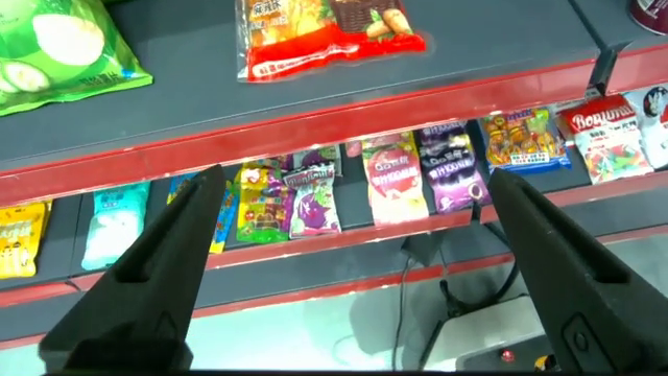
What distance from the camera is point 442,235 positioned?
1.061 meters

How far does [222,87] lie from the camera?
345mm

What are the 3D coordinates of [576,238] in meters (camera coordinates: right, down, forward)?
(0.063, 0.011, 0.088)

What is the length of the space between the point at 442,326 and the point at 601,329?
99.4 centimetres

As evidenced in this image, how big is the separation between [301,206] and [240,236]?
0.446ft

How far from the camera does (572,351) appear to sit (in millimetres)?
82

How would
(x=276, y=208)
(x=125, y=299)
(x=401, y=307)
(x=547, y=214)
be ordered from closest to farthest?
(x=125, y=299) → (x=547, y=214) → (x=276, y=208) → (x=401, y=307)

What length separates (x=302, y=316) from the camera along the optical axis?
3.561 feet

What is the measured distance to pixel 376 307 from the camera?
1.069m

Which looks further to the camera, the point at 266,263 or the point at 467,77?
the point at 266,263

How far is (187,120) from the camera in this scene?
335mm

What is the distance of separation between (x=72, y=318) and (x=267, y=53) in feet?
1.011

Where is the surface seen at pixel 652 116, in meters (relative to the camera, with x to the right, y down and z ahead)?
(0.652, -0.162, 0.693)

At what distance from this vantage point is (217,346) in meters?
1.090

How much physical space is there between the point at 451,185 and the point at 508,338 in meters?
0.507

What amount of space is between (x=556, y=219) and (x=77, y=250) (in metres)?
0.999

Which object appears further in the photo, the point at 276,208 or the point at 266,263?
the point at 266,263

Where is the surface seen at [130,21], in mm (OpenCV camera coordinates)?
(-237, -207, 403)

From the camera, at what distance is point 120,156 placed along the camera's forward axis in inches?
13.35

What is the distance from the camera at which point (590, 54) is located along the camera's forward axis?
31.3 cm

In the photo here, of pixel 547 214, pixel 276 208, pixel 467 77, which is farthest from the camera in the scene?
pixel 276 208

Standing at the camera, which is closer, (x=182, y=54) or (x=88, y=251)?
(x=182, y=54)

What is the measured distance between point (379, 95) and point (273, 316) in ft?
3.073
